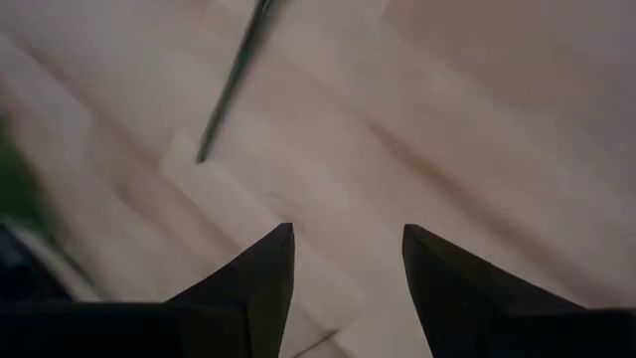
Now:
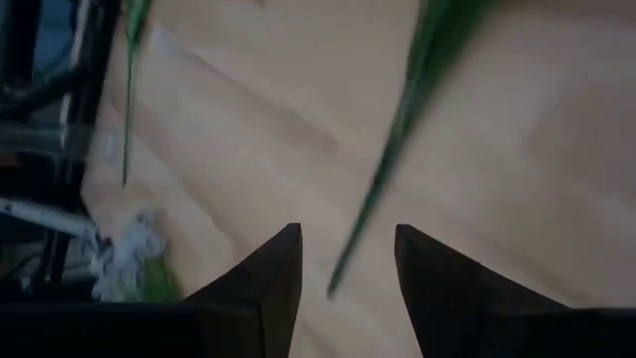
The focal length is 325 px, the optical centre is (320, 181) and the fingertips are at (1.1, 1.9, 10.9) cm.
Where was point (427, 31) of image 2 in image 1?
out of view
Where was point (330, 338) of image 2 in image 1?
[201, 203]
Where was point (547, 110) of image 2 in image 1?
out of view
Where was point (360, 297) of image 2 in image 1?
[234, 168]
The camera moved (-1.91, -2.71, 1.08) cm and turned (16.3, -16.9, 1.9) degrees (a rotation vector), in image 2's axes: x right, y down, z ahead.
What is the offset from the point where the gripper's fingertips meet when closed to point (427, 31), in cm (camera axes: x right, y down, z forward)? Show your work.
Match in image 1: out of view, so can't triangulate
Depth ≈ 18.7 cm
Right of the camera = (x − centre x) × depth ÷ focal length = (427 − 320) × 18.7 ÷ 325 = 6.2 cm
Down from the camera = (y − centre y) × depth ÷ focal length = (31 − 181) × 18.7 ÷ 325 = -8.6 cm
Offset = (right, down, depth) − fingertips = (6.2, -8.6, 18.7) − (1.1, 1.9, 10.9) = (5.1, -10.5, 7.8) cm
If I closed now, would that point be between the fingertips? no
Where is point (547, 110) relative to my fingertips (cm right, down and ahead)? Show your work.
Match in image 1: out of view, so can't triangulate
Depth ≈ 16.4 cm
Right of the camera = (x − centre x) × depth ÷ focal length = (547 − 320) × 16.4 ÷ 325 = 11.5 cm
Down from the camera = (y − centre y) × depth ÷ focal length = (110 − 181) × 16.4 ÷ 325 = -3.6 cm
Offset = (right, down, depth) − fingertips = (11.5, -3.6, 16.4) − (1.1, 1.9, 10.9) = (10.4, -5.5, 5.5) cm
If I closed now, would that point be between the fingertips? no
